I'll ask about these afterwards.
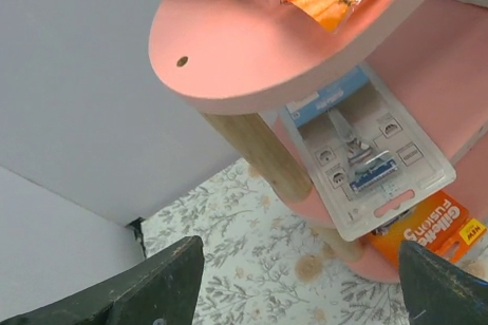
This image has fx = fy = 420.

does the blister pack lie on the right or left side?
right
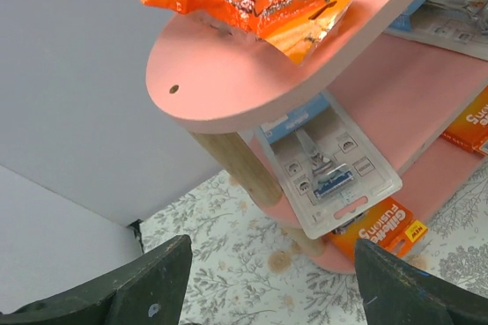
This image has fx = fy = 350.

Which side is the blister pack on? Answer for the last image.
right
